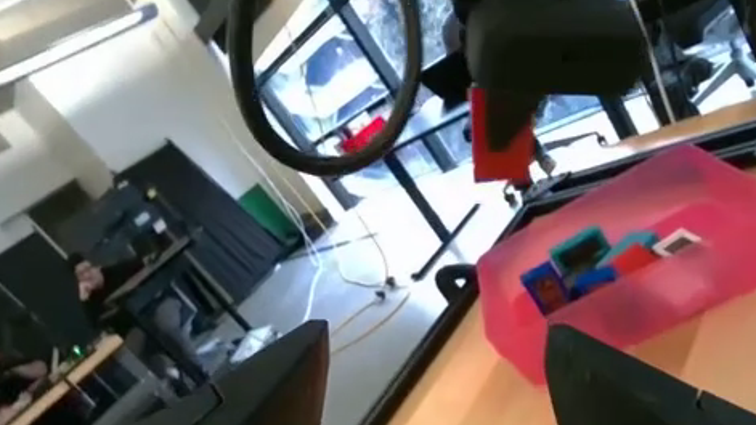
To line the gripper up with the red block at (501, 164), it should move 55 mm right and 2 mm up.
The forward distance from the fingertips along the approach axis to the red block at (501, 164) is 202 mm.
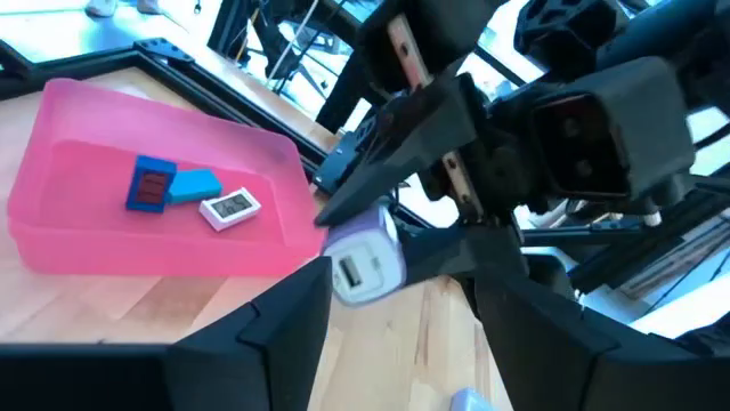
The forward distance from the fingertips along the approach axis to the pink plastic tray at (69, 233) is 141 mm.
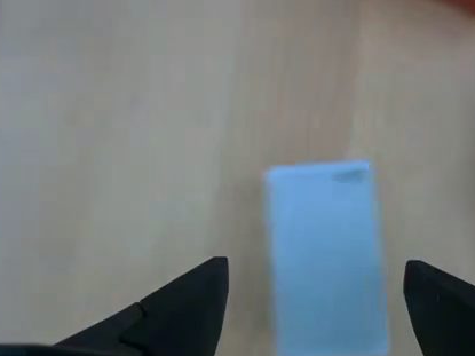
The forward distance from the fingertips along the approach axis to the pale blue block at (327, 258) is 9 mm.
